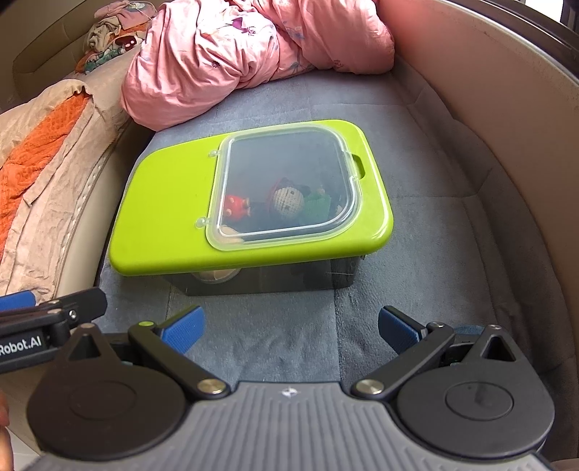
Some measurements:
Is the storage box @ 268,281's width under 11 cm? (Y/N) N
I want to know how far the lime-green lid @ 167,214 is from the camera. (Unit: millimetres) 321 mm
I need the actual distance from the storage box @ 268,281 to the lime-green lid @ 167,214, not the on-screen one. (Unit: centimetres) 18.1 cm
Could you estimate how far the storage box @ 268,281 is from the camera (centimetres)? 41.1 cm
